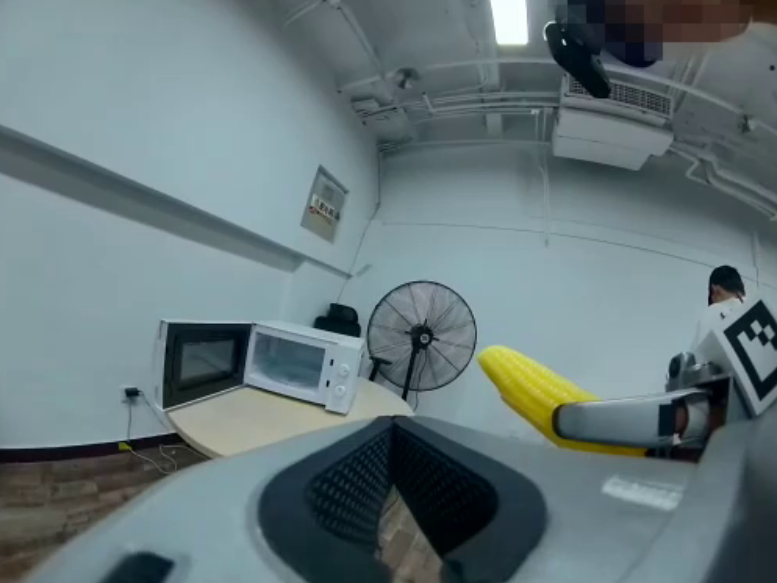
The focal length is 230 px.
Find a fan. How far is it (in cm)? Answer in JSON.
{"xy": [421, 329], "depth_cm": 166.0}
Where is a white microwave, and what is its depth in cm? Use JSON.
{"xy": [202, 358], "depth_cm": 60.2}
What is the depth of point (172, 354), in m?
0.486
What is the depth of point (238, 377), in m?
0.766
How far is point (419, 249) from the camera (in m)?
2.299
